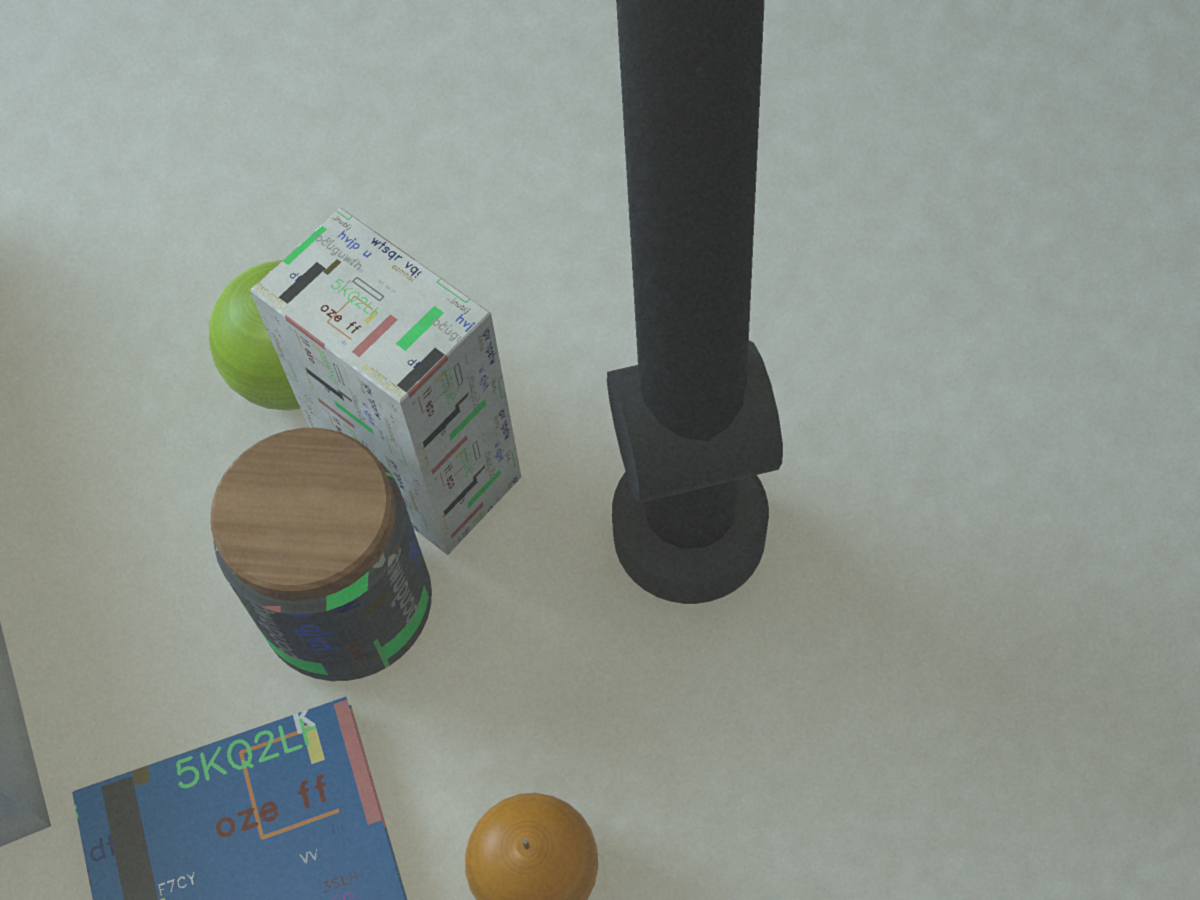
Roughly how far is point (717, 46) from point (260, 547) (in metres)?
0.317

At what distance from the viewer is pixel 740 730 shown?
729 millimetres

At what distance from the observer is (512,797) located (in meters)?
0.677

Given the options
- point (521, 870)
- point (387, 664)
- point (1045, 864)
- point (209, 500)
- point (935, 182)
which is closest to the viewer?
point (521, 870)

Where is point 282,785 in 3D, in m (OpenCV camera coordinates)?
(-0.149, 0.157, 0.711)

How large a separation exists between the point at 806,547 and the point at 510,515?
153 millimetres

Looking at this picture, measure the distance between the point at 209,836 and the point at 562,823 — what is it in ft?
0.557

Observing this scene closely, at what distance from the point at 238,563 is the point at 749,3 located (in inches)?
13.33

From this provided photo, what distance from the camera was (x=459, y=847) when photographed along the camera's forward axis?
70.8cm

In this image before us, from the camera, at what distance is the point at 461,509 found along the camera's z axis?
2.482ft

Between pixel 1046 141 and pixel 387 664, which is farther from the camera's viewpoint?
pixel 1046 141

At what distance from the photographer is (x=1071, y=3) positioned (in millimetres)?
937

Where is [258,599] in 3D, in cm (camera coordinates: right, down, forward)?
(-15.0, 6.6, 66.6)

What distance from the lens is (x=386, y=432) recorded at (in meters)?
0.685

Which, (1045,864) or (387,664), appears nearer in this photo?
(1045,864)

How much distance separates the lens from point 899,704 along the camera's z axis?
0.732 meters

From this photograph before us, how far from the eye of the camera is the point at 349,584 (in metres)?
0.661
